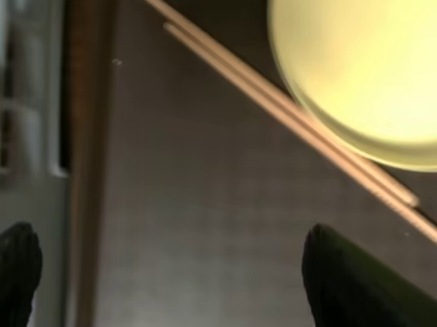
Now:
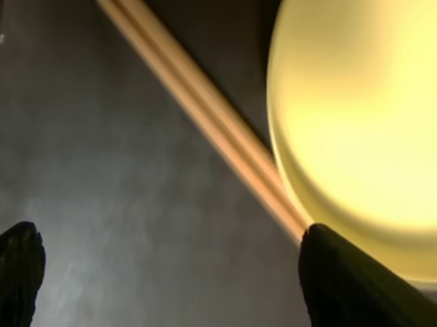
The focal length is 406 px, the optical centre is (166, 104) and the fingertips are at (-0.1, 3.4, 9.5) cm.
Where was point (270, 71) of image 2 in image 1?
[274, 48]
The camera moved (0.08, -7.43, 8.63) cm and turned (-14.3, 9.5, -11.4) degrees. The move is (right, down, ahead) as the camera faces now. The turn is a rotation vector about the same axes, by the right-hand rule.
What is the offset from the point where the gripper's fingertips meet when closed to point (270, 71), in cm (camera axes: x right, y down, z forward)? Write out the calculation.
In image 1: (274, 48)
Lens distortion: small
With the camera's turn undone = (274, 48) rotated by (14.3, -9.5, 11.4) degrees = (228, -40)
Disparity in y = -40 - 71 = -111 px
Pixels from centre = -40 - 104 = -144 px
Depth = (focal length × move down - pixels from centre × move ahead) / disparity = (406 × (-7.43) - (-144) × 8.63) / (-111) = (-3016.58 - (-1242.72)) / (-111) = -1773.86 / (-111) = 16.0 cm
Right of the camera = (x - centre x) × depth / focal length = (270 - 166) × 16.0 / 406 = 4.1 cm
Down from the camera = (y - centre y) × depth / focal length = (71 - 104) × 16.0 / 406 = -1.3 cm
From the fingertips = (right, down, depth) - fingertips = (4.1, -1.3, 16.0) - (-0.1, 3.4, 9.5) = (4.2, -4.7, 6.5) cm
Between the fingers? no
